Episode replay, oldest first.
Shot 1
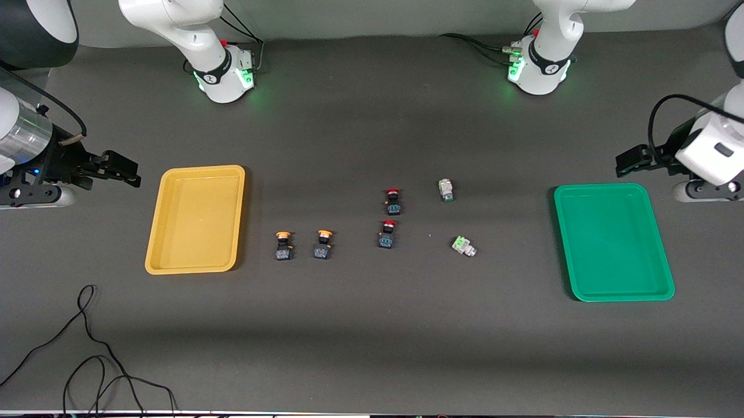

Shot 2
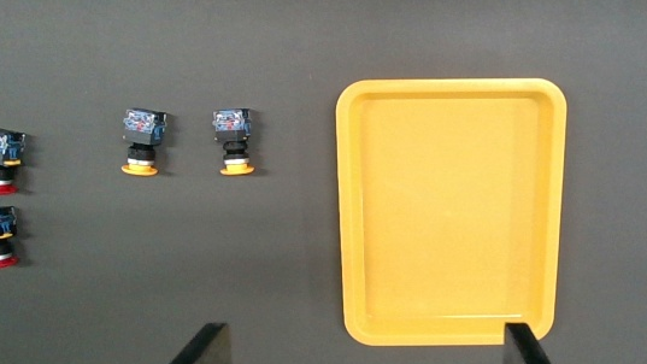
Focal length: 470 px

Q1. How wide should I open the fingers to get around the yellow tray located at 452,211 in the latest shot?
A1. About 10.5 inches across.

